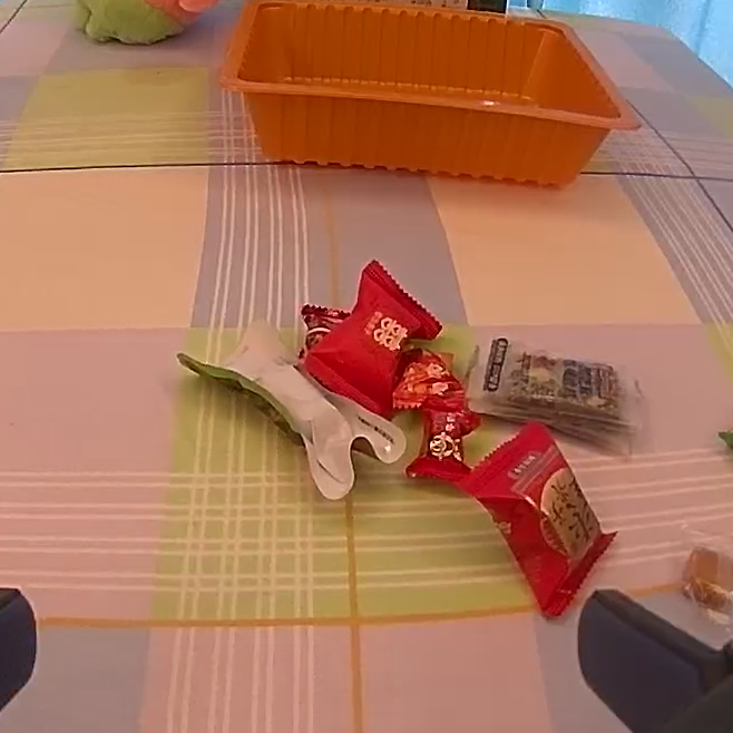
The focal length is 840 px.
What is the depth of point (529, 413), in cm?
37.2
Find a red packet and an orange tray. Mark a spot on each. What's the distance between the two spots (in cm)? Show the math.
Red packet: pixel (526, 482), depth ≈ 30.6 cm
Orange tray: pixel (531, 86), depth ≈ 64.3 cm
Offset across the image ≈ 30.9 cm
Depth offset = 64.3 - 30.6 = 33.7 cm
Straight-line distance = √(offset across the image² + depth offset²) = √(30.9² + 33.7²) = 45.7 cm
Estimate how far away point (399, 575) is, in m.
0.322
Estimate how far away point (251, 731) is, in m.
0.272
